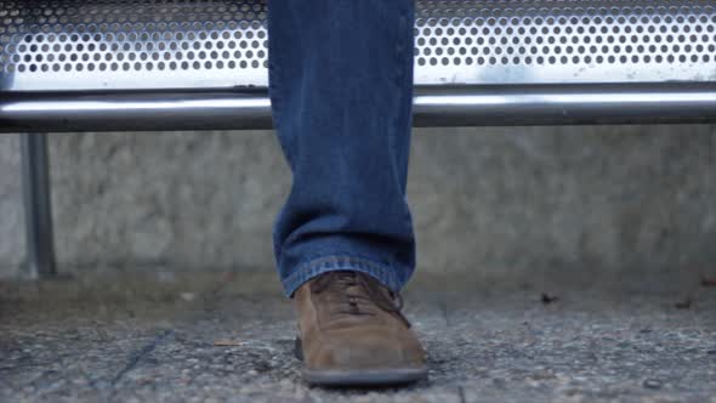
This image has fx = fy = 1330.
the point at x=653, y=44–the jeans cuff located at x=341, y=265 distance:
0.5 m
distance camera to the shoe sole located at x=359, y=374:
1.2 m
sensor-to-point at x=714, y=30 distance:
1.5 m
sensor-to-jeans cuff distance:
1.3 m
deeper of the point at x=311, y=327 and the point at x=653, y=44:
The point at x=653, y=44
